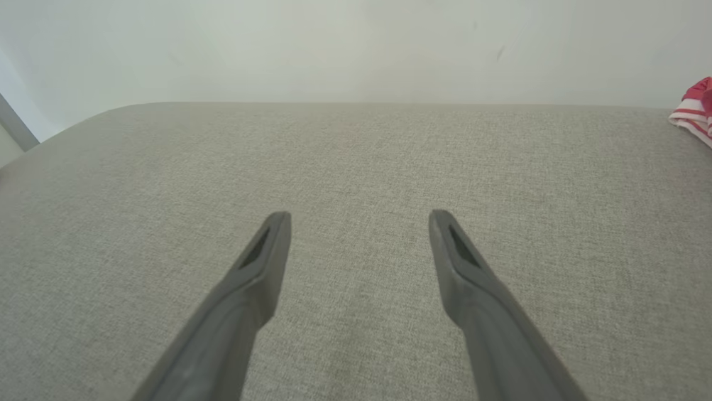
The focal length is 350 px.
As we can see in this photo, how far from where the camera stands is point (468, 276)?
0.08 metres

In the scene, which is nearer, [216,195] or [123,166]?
[216,195]

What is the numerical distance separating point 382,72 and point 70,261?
1.293ft

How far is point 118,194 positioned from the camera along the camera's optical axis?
274mm

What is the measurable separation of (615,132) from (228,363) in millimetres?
274

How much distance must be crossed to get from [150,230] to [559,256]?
0.24 meters

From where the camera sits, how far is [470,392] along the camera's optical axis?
4.93 inches

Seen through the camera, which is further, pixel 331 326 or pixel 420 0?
pixel 420 0

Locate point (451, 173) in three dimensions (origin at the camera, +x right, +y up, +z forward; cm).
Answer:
(6.2, 1.8, 22.1)

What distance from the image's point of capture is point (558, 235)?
0.546 ft

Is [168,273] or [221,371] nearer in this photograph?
[221,371]

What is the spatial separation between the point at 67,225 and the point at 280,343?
0.21 meters

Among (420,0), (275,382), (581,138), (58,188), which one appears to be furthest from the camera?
(420,0)

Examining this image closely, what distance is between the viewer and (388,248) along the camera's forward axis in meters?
0.18

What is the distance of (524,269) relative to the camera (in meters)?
0.16

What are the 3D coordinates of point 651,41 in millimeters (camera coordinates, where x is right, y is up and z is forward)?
(310, 166, 334)

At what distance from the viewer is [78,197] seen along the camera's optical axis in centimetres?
28.7

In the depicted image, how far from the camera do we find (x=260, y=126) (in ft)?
1.09

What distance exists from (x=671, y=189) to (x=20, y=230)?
0.44 metres

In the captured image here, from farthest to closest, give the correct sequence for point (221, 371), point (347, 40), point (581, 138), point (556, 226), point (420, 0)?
point (347, 40) > point (420, 0) > point (581, 138) > point (556, 226) > point (221, 371)

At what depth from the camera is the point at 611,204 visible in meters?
0.17

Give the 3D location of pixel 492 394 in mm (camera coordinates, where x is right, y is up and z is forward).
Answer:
(25, -36, 65)

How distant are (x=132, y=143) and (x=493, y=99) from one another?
0.42 metres
